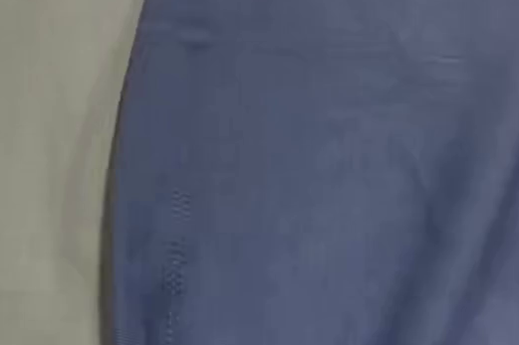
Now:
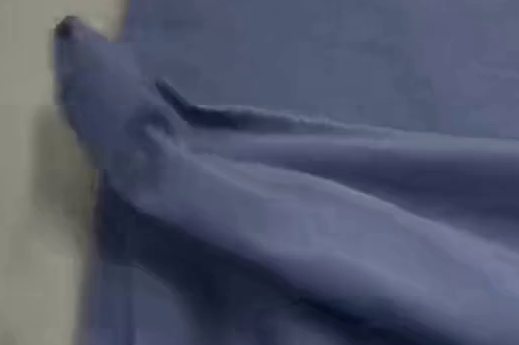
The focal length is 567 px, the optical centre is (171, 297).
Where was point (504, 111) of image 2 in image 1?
out of view
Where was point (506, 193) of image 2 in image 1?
out of view
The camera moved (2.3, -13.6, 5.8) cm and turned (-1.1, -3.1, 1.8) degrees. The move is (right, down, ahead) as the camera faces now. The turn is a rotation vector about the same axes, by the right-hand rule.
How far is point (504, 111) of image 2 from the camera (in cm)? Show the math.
Same point in image 1: out of view, so can't triangulate
Estimated depth: about 14.1 cm
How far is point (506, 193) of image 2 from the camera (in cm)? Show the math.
Same point in image 1: out of view, so can't triangulate
Estimated depth: about 13.2 cm
